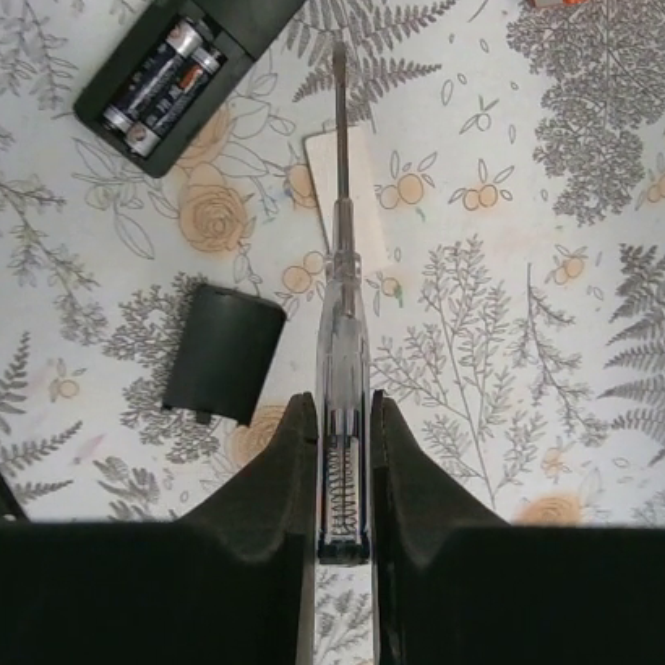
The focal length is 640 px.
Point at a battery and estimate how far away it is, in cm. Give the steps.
Location: (145, 86)
Edges: (111, 125), (195, 29)
Size in pixels = sqrt((195 - 111)**2 + (125 - 29)**2) = 128 px
True size ~ 4.3 cm
Distance from the camera = focal length * true size / size in pixels = 640 * 4.3 / 128 = 21.5 cm
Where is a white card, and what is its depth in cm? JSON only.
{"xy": [320, 146], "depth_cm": 24.8}
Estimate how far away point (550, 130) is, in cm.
27.7
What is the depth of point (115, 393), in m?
0.261
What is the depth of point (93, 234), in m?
0.237
